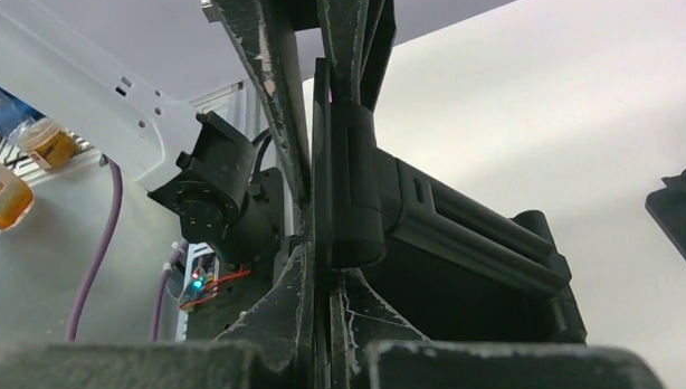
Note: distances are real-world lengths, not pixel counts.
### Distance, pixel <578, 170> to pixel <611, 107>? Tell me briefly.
Looks like 8.0 centimeters.

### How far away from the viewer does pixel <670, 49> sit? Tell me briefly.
I'd say 47.3 centimeters.

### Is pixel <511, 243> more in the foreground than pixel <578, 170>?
Yes

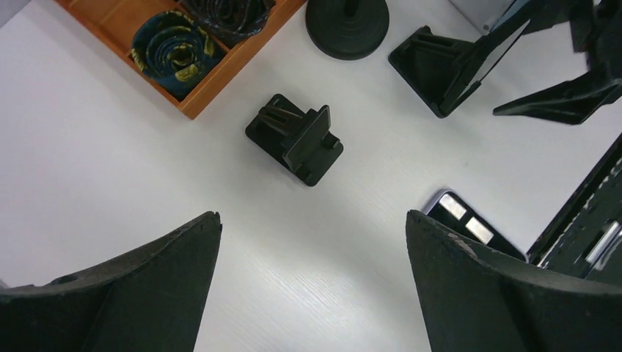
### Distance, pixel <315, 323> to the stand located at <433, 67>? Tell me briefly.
Looks like 37.1 centimeters.

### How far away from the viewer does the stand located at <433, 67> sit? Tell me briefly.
I'd say 42.5 centimeters.

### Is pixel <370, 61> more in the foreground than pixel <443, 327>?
No

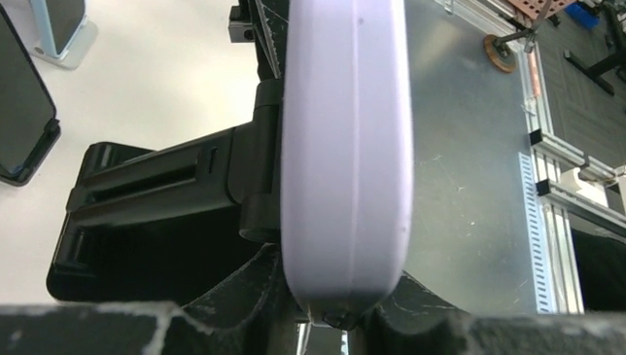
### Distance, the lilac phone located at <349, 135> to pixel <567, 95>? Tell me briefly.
Looks like 324.9 centimeters.

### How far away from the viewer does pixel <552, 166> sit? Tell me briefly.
I'd say 81.1 centimeters.

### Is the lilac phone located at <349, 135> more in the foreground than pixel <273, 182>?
Yes

